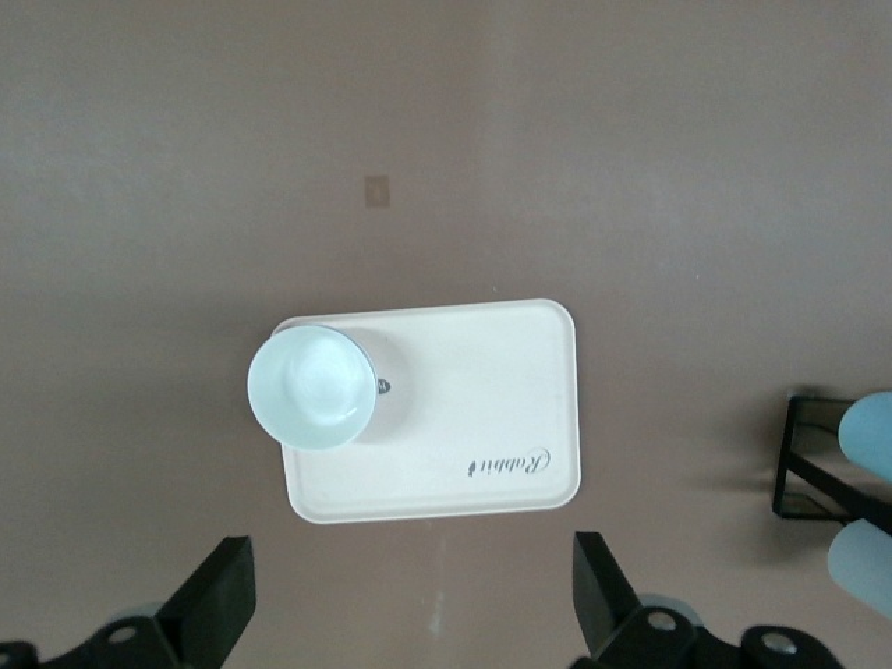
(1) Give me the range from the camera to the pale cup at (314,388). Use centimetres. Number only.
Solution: 54.4
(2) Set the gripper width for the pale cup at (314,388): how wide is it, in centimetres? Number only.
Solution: 11.9
